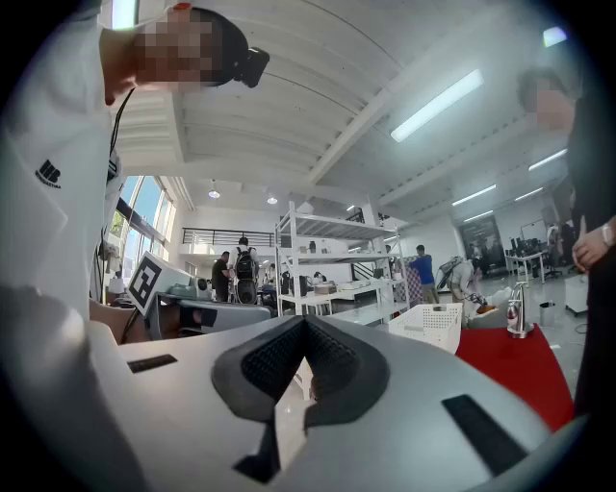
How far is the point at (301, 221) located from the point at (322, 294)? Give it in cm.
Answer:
88.2cm
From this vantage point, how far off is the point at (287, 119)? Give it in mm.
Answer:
1431mm
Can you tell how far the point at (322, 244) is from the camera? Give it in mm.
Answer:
2288mm
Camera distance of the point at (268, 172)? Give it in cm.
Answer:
214.3cm
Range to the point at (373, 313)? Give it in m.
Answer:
1.886m
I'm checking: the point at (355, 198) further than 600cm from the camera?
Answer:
No
